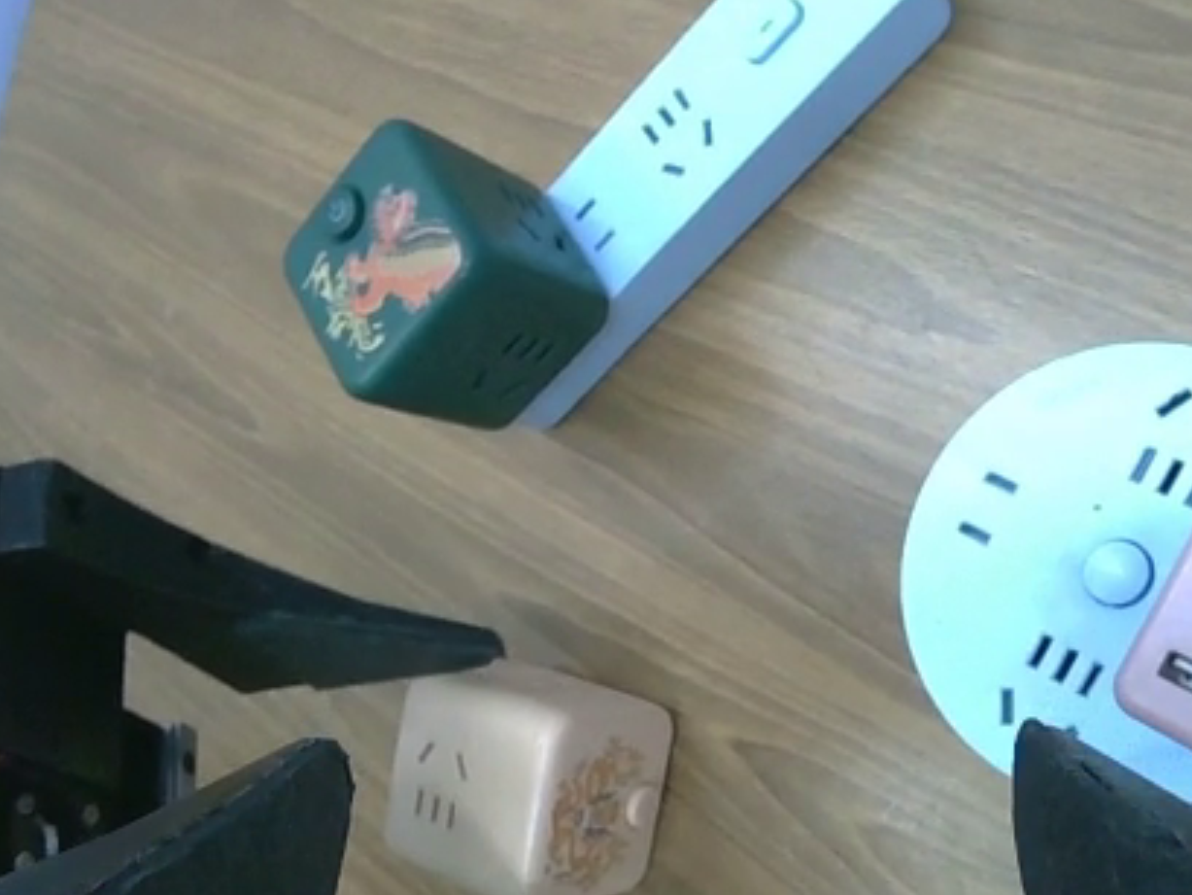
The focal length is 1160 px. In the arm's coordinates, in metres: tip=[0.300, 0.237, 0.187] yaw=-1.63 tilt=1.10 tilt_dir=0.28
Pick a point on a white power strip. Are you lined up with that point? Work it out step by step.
White power strip: at (837, 7)
Where the gripper would land if lowered straight down: (1055, 751)
Gap right in the picture ≈ -0.032 m
Gap up in the picture ≈ 0.186 m
Picture right, in the arm's axes = (cos(yaw), sin(yaw)) = (cos(-1.63), sin(-1.63)) = (-0.059, -0.998)
Picture up, in the arm's axes = (-sin(yaw), cos(yaw)) = (0.998, -0.059)
Move = gap right · picture right + gap up · picture up = -0.032 · (-0.059, -0.998) + 0.186 · (0.998, -0.059) = (0.188, 0.021) m
Target = tip + move = (0.300, 0.237) + (0.188, 0.021) = (0.488, 0.258) m
Distance to move = √(0.188² + 0.021²) = 0.189 m
Lined up (within 0.02 m)? 0.189 ≥ 0.02, so no
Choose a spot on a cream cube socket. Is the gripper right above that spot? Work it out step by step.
Cream cube socket: at (526, 765)
Where the gripper would land if lowered straight down: (1055, 751)
Gap right in the picture ≈ -0.119 m
Gap up in the picture ≈ -0.002 m
Picture right, in the arm's axes = (cos(yaw), sin(yaw)) = (cos(-1.63), sin(-1.63)) = (-0.059, -0.998)
Picture up, in the arm's axes = (-sin(yaw), cos(yaw)) = (0.998, -0.059)
Move = gap right · picture right + gap up · picture up = -0.119 · (-0.059, -0.998) + (-0.002) · (0.998, -0.059) = (0.005, 0.119) m
Target = tip + move = (0.300, 0.237) + (0.005, 0.119) = (0.305, 0.356) m
Distance to move = √(0.005² + 0.119²) = 0.119 m
Lined up (within 0.02 m)? 0.119 ≥ 0.02, so no
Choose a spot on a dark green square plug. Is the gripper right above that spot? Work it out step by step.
Dark green square plug: at (450, 295)
Where the gripper would land if lowered straight down: (1055, 751)
Gap right in the picture ≈ -0.114 m
Gap up in the picture ≈ 0.112 m
Picture right, in the arm's axes = (cos(yaw), sin(yaw)) = (cos(-1.63), sin(-1.63)) = (-0.059, -0.998)
Picture up, in the arm's axes = (-sin(yaw), cos(yaw)) = (0.998, -0.059)
Move = gap right · picture right + gap up · picture up = -0.114 · (-0.059, -0.998) + 0.112 · (0.998, -0.059) = (0.119, 0.107) m
Target = tip + move = (0.300, 0.237) + (0.119, 0.107) = (0.419, 0.344) m
Distance to move = √(0.119² + 0.107²) = 0.160 m
Lined up (within 0.02 m)? 0.160 ≥ 0.02, so no
